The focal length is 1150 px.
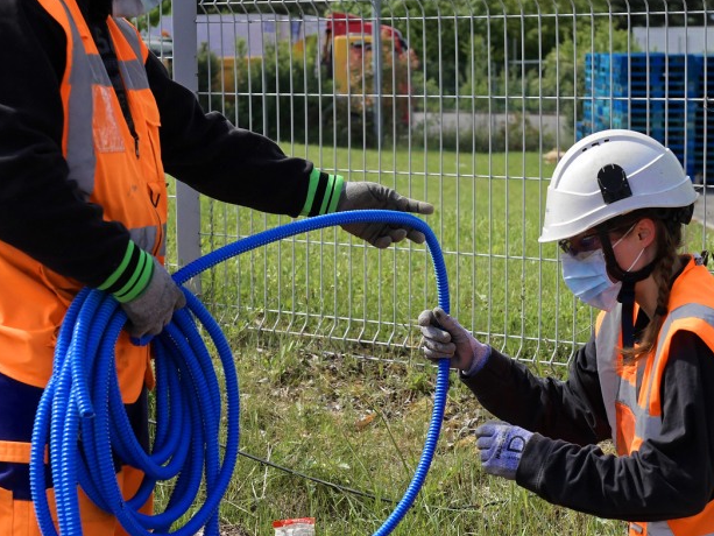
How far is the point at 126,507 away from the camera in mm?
2519

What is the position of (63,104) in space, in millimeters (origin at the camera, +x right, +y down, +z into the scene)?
(-588, -329, 2332)

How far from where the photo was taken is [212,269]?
6181mm

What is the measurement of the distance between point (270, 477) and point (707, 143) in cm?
220

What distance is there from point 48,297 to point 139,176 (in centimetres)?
32

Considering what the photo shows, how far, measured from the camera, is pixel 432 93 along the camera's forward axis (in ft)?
17.9

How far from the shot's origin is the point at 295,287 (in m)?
6.06

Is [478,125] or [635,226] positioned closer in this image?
[635,226]

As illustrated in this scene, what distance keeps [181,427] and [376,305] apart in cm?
333

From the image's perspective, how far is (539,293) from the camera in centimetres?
510

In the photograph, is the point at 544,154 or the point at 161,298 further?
the point at 544,154

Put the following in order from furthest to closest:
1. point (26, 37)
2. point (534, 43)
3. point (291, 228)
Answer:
1. point (534, 43)
2. point (291, 228)
3. point (26, 37)

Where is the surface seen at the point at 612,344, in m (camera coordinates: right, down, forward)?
(0.59, 0.18, 2.63)

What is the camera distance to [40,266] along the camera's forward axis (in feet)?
7.93

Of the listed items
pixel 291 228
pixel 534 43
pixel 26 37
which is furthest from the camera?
pixel 534 43

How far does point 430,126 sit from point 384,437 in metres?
1.59

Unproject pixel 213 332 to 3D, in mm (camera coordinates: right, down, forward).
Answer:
(-339, 153, 2767)

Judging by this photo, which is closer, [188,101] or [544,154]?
[188,101]

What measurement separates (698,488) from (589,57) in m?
3.05

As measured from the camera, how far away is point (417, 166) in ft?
18.9

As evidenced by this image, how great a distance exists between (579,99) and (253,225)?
2092mm

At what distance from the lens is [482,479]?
14.0 feet

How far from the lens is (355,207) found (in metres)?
3.23
